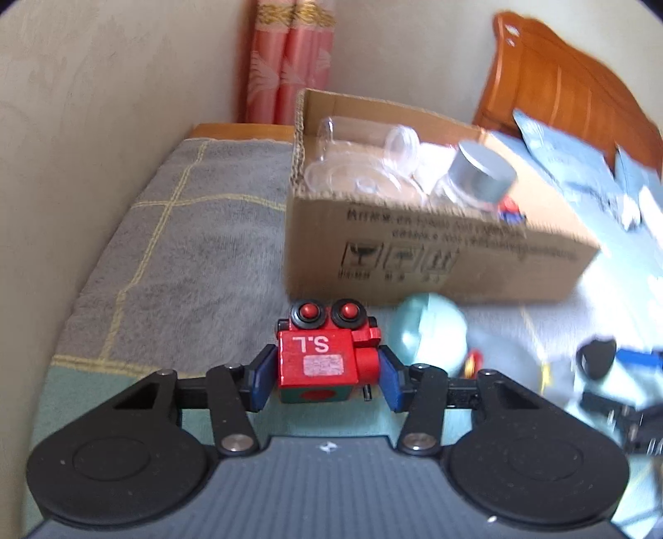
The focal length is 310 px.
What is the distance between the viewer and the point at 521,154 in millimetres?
940

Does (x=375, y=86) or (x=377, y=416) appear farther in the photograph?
(x=375, y=86)

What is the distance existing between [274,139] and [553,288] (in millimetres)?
343

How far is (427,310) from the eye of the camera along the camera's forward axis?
175 millimetres

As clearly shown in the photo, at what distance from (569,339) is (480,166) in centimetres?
18.4

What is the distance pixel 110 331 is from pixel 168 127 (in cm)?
25.0

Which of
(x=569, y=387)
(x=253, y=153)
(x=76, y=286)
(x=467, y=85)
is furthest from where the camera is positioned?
(x=467, y=85)

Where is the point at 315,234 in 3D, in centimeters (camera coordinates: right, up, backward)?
(-0.6, 2.2, -14.9)

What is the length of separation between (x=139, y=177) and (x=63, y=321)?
0.524ft

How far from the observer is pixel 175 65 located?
255 mm

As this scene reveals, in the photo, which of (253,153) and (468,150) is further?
(253,153)

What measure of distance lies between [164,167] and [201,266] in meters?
0.162

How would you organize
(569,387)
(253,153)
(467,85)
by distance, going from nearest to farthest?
1. (569,387)
2. (253,153)
3. (467,85)

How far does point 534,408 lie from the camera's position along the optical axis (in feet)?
0.224

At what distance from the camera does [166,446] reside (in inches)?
2.10

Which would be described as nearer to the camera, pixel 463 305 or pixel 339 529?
pixel 339 529

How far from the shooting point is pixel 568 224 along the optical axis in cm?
21.6

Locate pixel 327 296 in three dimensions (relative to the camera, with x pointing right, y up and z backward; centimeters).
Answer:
(0.0, -1.1, -18.6)

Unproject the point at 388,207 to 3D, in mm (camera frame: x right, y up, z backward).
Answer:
(28, 33, -140)

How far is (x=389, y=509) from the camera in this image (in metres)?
0.041

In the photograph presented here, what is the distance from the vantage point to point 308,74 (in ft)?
2.008

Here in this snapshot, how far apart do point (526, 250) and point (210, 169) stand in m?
0.281

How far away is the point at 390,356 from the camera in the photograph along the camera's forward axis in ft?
0.415
